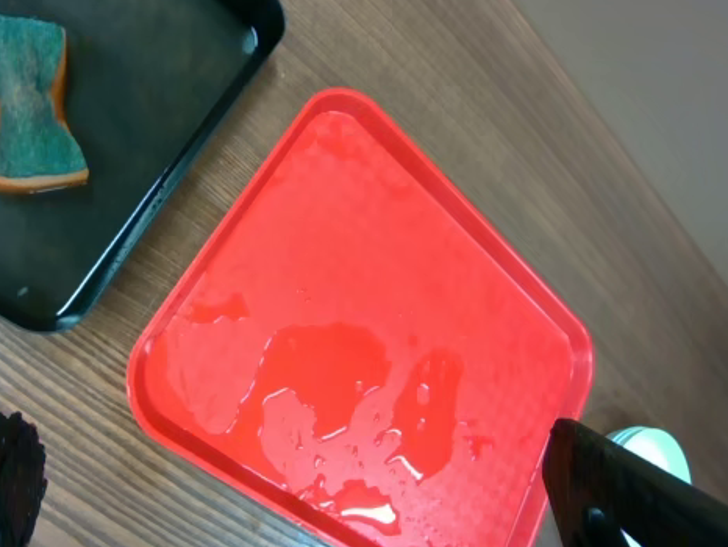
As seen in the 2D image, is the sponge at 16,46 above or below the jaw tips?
The sponge at 16,46 appears above the jaw tips in the 2D image.
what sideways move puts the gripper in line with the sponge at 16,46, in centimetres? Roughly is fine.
It's 15 centimetres to the left.
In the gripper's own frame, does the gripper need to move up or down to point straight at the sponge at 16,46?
Move the gripper up.
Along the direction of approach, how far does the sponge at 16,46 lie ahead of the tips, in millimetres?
The sponge at 16,46 is 229 millimetres ahead.
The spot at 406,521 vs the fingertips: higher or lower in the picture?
In the picture, the spot at 406,521 appears lower than the fingertips.
